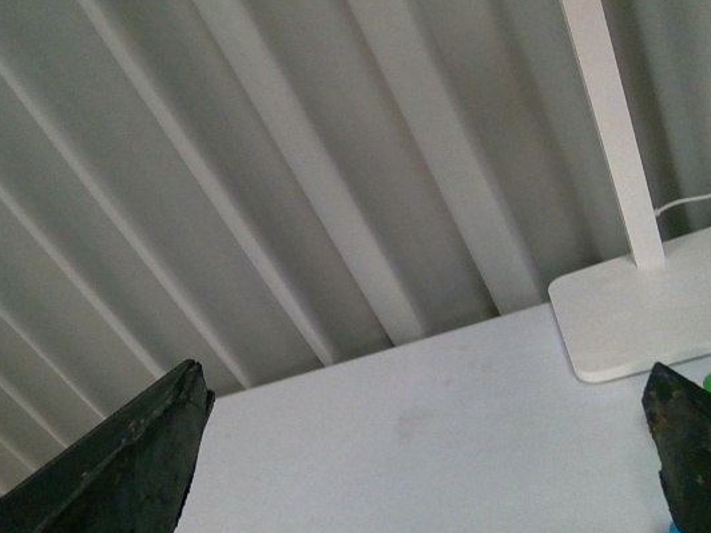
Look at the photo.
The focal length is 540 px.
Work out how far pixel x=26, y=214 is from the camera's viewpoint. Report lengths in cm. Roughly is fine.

70 cm.

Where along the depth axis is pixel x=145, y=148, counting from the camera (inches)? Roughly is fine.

26 in.

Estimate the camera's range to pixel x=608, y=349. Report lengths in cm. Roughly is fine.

48 cm.

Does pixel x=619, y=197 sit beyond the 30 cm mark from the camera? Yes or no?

Yes.

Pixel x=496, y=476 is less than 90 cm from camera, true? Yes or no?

Yes.

